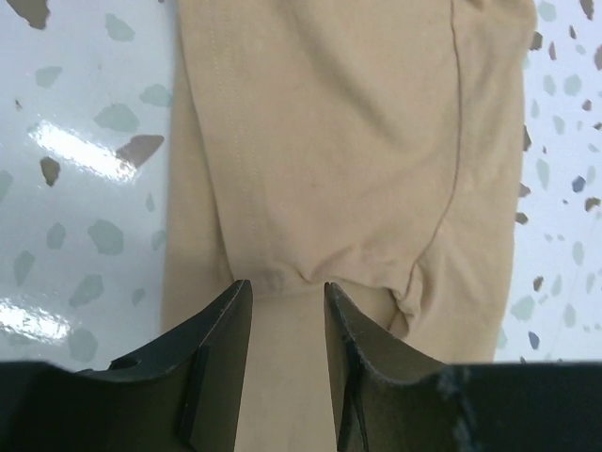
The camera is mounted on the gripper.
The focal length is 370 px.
how far in front of the tool tip is the tan cloth at pixel 354,160, along the approach
Answer: Around 90 millimeters.
how far left-right is the tan cloth at pixel 354,160 relative to the hand
Answer: Right by 36 millimeters.
